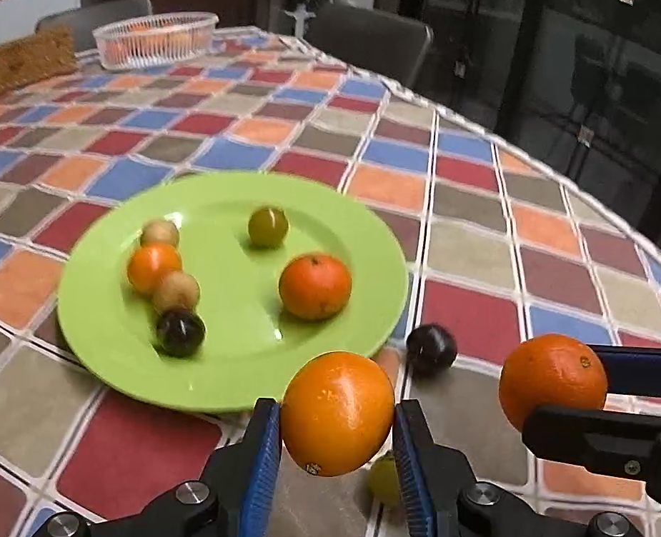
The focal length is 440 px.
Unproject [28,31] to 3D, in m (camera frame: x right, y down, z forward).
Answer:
(-1.231, -0.998, 1.292)

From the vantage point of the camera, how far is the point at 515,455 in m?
0.196

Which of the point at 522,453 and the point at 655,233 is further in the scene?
the point at 655,233

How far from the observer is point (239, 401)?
0.188 meters

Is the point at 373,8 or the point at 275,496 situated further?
the point at 373,8

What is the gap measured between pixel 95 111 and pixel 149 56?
0.269 metres

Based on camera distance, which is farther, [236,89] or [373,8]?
[373,8]

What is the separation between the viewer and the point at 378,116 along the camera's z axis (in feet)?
1.803

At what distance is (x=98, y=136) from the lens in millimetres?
456

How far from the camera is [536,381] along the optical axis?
0.128 meters

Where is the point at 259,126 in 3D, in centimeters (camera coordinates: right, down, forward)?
(-8.2, -16.5, 48.7)

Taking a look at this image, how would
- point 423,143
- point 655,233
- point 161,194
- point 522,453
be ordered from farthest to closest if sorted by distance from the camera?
1. point 655,233
2. point 423,143
3. point 161,194
4. point 522,453

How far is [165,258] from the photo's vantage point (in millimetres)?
248

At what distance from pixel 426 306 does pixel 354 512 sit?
144mm

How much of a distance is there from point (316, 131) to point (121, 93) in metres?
0.345

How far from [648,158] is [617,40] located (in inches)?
14.50

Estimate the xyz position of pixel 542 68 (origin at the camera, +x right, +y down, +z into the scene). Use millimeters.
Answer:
(705, -687, 1248)

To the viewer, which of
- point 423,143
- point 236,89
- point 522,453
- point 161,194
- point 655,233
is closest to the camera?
point 522,453

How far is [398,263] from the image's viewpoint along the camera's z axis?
0.276m

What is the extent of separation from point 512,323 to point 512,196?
0.628 ft

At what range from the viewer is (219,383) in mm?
200

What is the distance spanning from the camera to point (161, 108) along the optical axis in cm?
53.2
